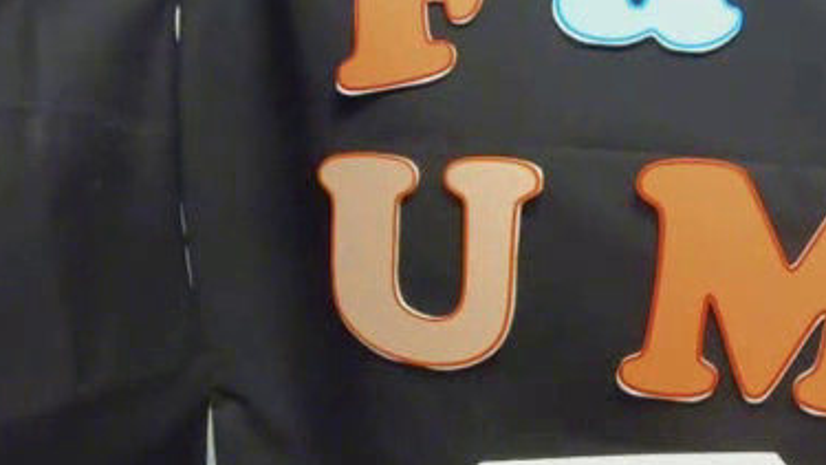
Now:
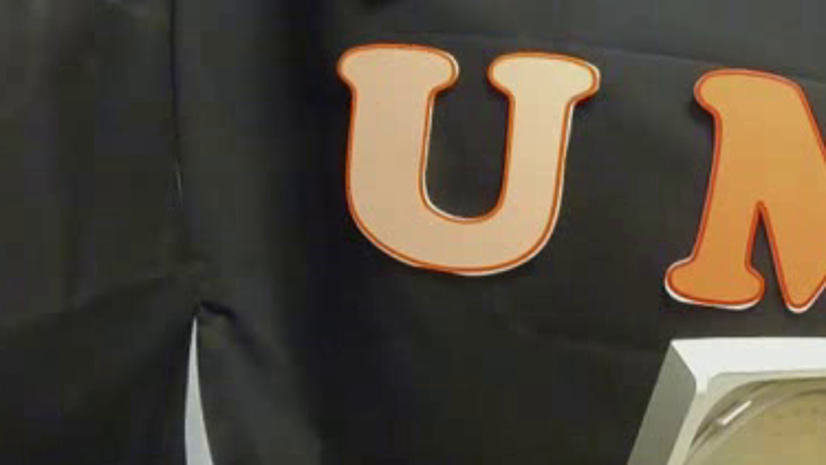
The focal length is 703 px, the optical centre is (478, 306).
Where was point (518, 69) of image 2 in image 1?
[470, 173]
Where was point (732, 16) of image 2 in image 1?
[678, 99]
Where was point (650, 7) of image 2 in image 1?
[597, 98]
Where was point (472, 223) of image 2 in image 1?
[439, 322]
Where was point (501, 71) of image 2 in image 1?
[454, 176]
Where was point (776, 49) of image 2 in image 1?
[723, 130]
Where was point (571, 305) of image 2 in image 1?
[533, 397]
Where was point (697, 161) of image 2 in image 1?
[643, 255]
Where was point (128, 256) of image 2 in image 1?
[141, 350]
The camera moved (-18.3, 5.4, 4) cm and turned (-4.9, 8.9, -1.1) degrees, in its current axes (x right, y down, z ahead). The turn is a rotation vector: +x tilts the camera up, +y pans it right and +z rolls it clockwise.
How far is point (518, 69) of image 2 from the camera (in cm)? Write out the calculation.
Match in image 1: (470, 173)
Lens distortion: too large to triangulate
Depth: about 80.0 cm
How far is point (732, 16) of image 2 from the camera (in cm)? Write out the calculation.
Match in image 1: (678, 99)
Lens distortion: too large to triangulate
Depth: about 73.2 cm
